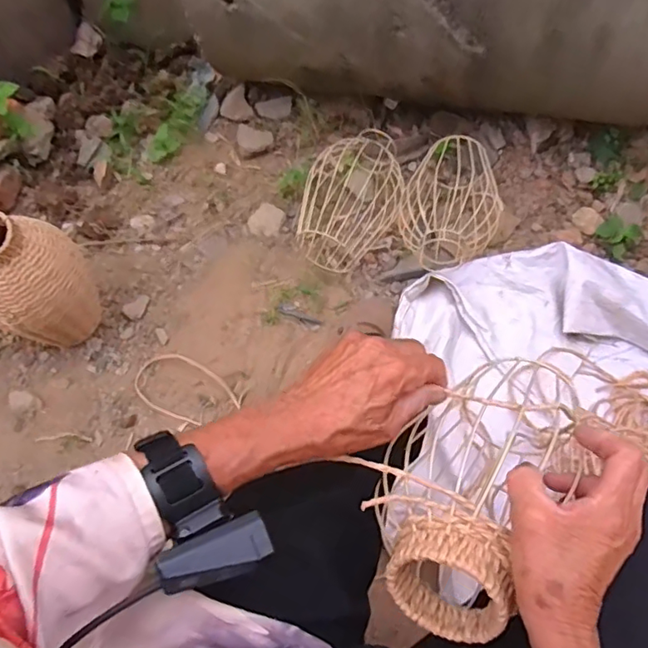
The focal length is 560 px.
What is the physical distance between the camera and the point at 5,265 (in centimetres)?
84.2

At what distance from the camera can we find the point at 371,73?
1088mm

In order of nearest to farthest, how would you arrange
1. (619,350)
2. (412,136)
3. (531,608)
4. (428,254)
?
1. (531,608)
2. (619,350)
3. (428,254)
4. (412,136)

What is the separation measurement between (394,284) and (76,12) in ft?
3.370

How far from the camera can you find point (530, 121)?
120.4cm

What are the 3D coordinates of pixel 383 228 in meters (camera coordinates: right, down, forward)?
(0.117, -0.180, 1.107)

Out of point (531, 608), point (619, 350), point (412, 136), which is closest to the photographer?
point (531, 608)

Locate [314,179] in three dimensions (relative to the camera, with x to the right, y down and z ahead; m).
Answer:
(-0.017, -0.258, 1.052)

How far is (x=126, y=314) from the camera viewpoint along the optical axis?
105.1 cm

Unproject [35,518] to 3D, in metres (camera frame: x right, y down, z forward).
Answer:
(-0.159, 0.108, 0.301)

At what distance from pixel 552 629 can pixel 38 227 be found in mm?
891

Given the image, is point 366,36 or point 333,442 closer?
point 333,442

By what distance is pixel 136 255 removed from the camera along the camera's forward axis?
1138mm

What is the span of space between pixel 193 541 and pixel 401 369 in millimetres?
171

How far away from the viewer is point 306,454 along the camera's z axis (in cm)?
35.8

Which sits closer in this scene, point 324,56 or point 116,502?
point 116,502

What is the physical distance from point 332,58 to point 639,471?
946mm

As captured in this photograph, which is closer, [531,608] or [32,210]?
[531,608]

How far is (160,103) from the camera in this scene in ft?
4.350

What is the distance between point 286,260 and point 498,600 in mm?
866

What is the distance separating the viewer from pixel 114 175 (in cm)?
124.3

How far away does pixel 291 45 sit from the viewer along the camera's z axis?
108.1 cm

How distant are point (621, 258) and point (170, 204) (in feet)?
2.963
